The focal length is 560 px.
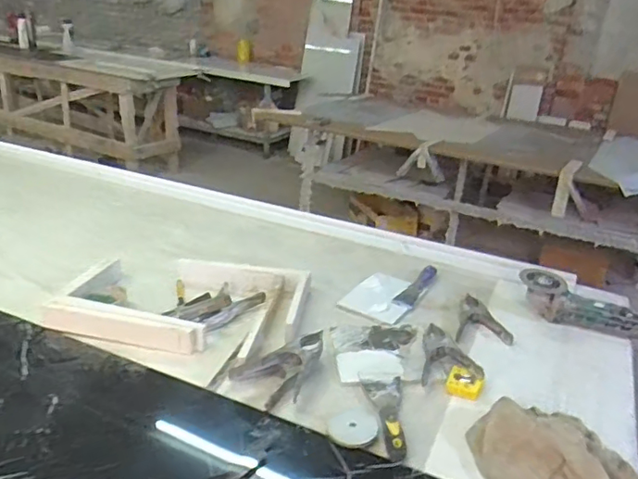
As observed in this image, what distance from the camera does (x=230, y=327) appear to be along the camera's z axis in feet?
3.714

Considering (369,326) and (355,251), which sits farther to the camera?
(355,251)

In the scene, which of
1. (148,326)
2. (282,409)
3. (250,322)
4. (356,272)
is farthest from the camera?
(356,272)

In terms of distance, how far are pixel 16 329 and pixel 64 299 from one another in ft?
0.357

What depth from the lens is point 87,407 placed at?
0.891 meters

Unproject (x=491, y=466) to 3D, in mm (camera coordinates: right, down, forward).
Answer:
(249, 328, 804)

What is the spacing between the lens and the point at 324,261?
4.610ft

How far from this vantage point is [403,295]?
1.258m

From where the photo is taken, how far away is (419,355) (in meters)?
1.049

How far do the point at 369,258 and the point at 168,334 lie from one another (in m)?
0.573

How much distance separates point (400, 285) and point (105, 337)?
25.19 inches

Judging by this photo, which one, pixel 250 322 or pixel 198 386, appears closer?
pixel 198 386

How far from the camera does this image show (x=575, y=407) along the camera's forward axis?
1032mm

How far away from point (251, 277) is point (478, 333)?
0.506m

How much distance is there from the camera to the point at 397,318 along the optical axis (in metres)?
1.178

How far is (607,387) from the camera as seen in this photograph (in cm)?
103.6

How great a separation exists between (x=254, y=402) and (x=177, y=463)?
0.167 meters

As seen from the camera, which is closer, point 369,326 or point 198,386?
point 198,386

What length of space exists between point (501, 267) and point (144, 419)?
85.9 centimetres

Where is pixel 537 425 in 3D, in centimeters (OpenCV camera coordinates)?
(31.5, 26.9, 80.3)

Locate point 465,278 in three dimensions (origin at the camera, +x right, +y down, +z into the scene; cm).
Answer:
(36.4, 9.7, 138.7)

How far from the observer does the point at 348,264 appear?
4.573ft

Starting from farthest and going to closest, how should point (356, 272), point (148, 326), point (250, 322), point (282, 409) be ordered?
1. point (356, 272)
2. point (250, 322)
3. point (148, 326)
4. point (282, 409)
